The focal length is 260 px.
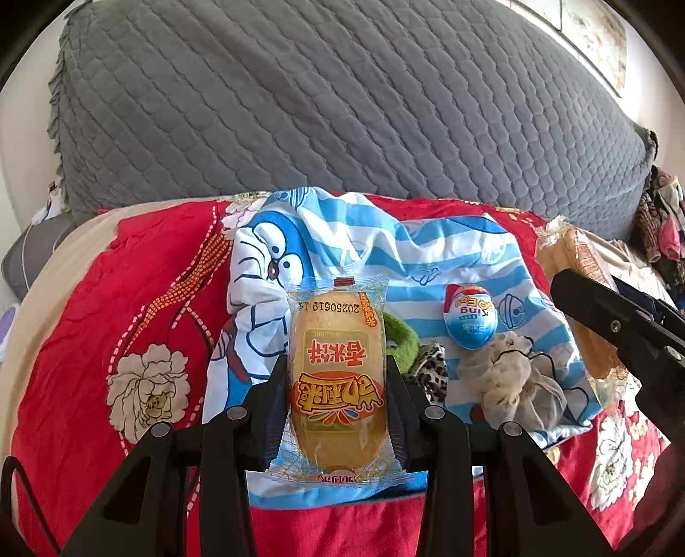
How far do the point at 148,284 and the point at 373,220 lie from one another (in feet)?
0.805

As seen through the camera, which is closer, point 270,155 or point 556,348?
point 556,348

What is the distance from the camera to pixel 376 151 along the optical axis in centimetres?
42.3

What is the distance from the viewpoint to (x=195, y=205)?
33.5cm

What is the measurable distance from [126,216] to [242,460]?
0.476 metres

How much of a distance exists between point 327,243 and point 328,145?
279mm

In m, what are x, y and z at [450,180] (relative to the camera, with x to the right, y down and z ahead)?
(0.227, -0.230, 0.471)

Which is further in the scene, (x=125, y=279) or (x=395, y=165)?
(x=395, y=165)

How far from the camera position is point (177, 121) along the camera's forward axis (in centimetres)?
32.5

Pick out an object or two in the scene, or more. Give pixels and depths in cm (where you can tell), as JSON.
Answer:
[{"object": "red floral quilt", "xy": [128, 334], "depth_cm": 18.6}, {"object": "beige scrunchie", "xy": [513, 385], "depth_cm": 15.1}, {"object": "leopard scrunchie", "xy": [430, 375], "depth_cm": 17.7}, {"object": "green hair tie", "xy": [400, 338]}, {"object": "blue-and-white striped Doraemon cloth", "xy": [325, 239], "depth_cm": 22.8}, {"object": "blue Kinder egg", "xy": [469, 317], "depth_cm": 20.1}]

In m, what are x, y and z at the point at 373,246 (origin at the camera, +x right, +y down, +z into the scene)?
(0.033, -0.046, 0.249)

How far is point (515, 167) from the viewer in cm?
46.0

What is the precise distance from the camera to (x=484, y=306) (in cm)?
20.2

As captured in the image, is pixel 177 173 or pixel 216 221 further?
pixel 177 173

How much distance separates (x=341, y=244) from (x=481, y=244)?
0.467ft

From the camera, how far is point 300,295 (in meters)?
0.117

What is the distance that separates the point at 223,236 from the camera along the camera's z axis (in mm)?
305

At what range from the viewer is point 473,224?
9.29 inches
